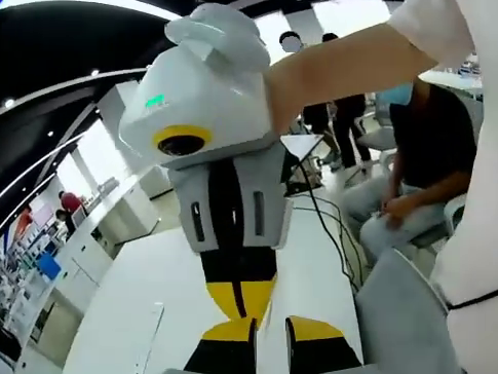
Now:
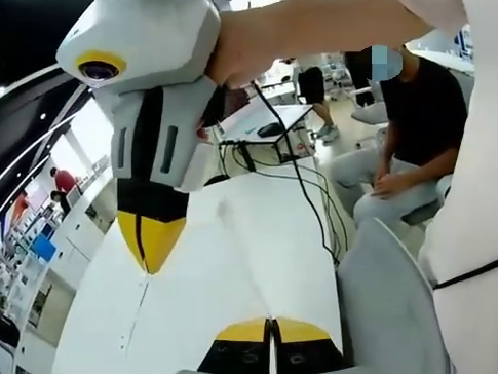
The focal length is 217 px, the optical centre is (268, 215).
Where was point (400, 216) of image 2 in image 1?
[409, 239]
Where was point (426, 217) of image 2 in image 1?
[434, 239]
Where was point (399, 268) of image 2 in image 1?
[418, 292]
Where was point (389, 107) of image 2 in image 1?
[397, 134]
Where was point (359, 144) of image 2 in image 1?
[365, 169]
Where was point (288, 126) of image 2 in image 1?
[301, 158]
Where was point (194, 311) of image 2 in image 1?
hidden
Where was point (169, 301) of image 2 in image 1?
[188, 329]
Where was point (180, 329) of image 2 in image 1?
hidden
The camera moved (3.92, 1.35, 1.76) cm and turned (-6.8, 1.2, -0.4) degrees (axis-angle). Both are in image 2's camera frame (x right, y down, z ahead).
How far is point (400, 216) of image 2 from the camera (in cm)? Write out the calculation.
In image 1: (409, 239)
Lens distortion: too large to triangulate
Estimated depth ~ 74.0 cm
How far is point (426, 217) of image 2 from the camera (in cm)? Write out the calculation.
In image 1: (434, 239)
Lens distortion: too large to triangulate
Estimated depth ~ 72.0 cm
